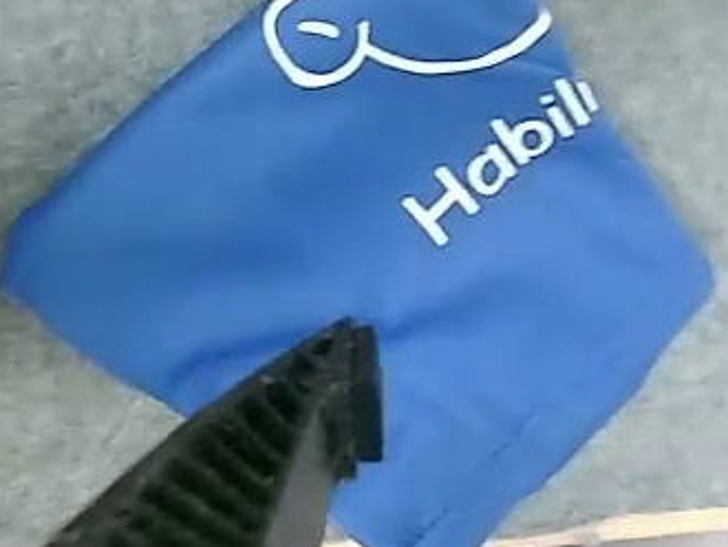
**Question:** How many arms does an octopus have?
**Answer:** Eight arms

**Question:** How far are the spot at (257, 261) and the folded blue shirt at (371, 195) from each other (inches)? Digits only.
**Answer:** 1.5

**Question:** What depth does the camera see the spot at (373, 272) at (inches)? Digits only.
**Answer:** 11.8

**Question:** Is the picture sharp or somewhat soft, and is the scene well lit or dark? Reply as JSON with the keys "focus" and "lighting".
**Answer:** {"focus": "somewhat soft", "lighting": "well lit"}

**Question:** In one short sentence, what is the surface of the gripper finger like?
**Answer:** It has a row of dark ridges with gaps between them.

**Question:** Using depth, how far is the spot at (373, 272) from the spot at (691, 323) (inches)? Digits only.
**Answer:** 5.3

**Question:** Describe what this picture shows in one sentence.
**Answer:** A black gripper finger reaches over a blue piece of fabric with white printing, lying on a grey-green surface.

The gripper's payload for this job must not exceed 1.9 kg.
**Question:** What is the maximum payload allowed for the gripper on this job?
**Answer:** 1.9 kg

